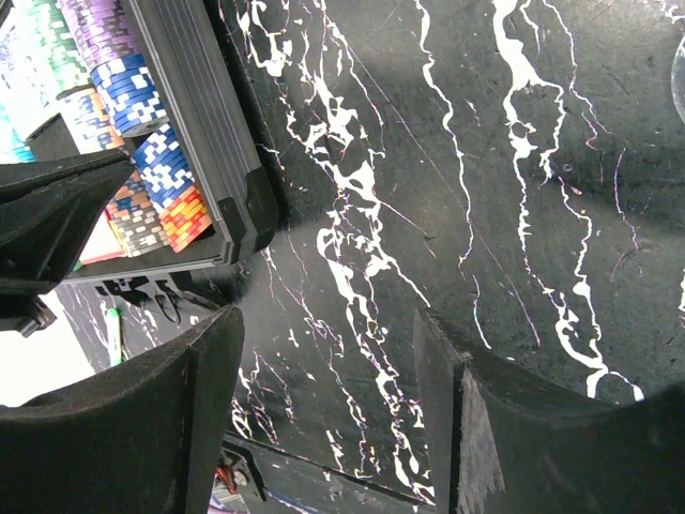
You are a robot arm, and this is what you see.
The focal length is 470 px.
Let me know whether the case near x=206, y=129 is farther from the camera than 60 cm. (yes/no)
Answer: no
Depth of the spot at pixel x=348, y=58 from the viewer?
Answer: 23.2 cm
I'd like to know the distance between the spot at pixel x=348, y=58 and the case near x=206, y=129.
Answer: 8.8 cm
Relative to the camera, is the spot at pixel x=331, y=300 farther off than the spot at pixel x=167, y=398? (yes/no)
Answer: yes
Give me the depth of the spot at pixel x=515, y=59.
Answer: 18.6 cm
